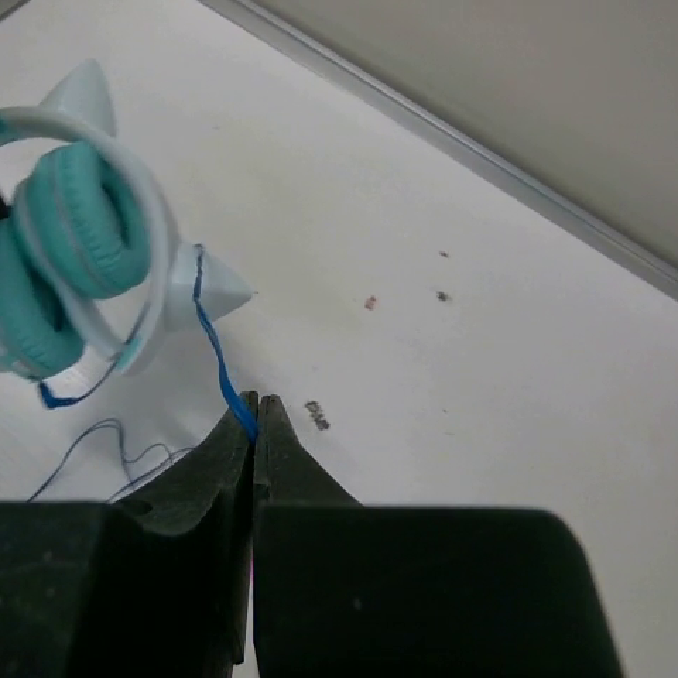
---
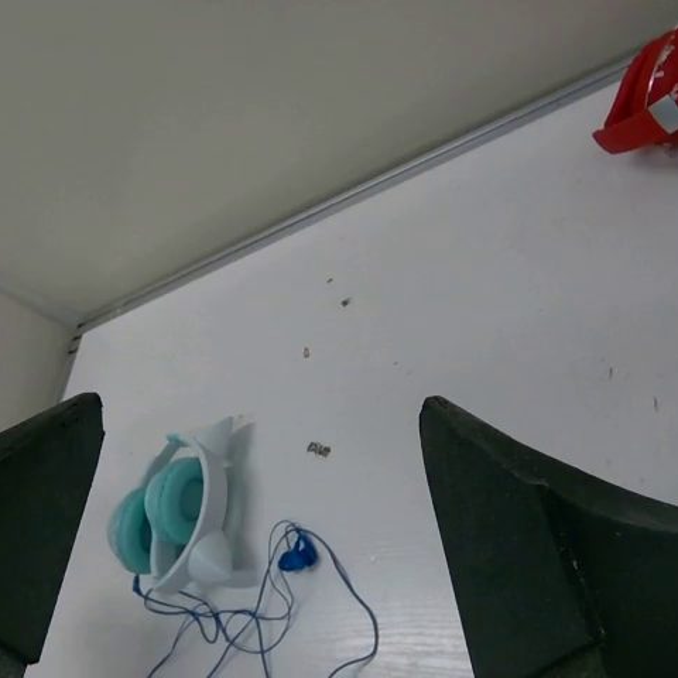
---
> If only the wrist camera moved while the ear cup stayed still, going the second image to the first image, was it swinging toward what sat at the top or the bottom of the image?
The bottom.
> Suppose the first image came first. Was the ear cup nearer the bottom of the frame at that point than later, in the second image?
No.
